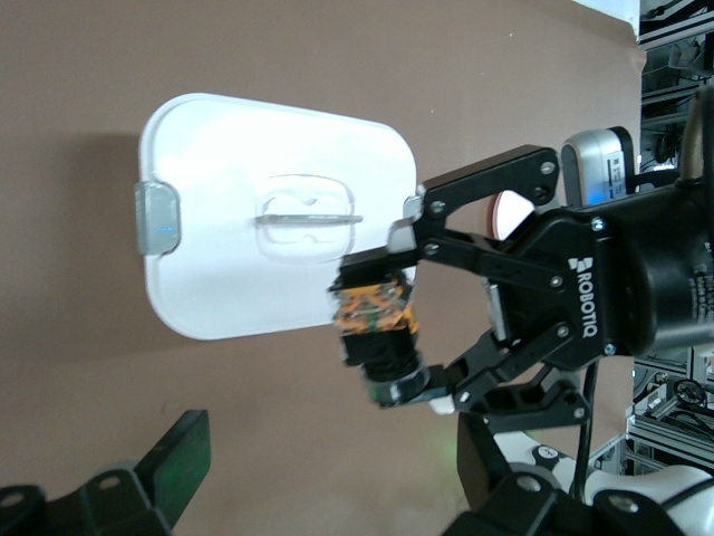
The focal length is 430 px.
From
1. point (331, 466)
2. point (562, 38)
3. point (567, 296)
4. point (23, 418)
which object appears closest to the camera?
point (567, 296)

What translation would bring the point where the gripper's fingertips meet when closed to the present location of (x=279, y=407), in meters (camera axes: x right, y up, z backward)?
(-0.110, -0.137, -0.478)

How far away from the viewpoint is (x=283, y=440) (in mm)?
650

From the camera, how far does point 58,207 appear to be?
0.468m

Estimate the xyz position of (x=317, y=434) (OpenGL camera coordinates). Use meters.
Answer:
(-0.068, -0.257, -0.684)

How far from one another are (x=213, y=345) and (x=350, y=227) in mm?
249

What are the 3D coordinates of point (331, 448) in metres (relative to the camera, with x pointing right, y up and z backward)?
(-0.047, -0.285, -0.702)

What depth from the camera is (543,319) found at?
0.199m

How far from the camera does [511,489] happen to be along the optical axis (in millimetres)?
104

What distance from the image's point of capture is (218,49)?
0.552 meters

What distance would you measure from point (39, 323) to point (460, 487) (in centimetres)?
80.9

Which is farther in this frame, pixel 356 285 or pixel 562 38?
pixel 562 38

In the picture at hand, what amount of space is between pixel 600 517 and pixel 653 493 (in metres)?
0.750

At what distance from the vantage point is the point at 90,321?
49.4cm

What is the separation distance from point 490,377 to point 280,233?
30.3cm

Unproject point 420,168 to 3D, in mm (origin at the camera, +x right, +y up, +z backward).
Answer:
(105, 185, -766)

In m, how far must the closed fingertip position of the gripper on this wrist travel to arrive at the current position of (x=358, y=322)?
0.057

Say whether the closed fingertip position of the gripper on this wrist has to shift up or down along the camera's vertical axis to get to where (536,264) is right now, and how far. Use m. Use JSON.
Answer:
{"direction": "up", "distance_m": 0.066}

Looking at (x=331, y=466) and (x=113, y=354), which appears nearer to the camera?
(x=113, y=354)

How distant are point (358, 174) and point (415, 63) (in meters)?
0.354

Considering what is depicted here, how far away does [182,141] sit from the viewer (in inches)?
15.48

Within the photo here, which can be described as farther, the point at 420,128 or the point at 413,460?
the point at 413,460

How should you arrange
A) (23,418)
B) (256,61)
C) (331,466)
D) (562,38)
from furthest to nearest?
(562,38) → (331,466) → (256,61) → (23,418)

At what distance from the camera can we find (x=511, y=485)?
10.7 centimetres

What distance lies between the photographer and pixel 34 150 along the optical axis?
45.2cm

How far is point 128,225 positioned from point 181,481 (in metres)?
0.458

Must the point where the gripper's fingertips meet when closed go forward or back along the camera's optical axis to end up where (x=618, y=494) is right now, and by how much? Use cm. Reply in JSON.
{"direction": "back", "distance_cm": 6.5}
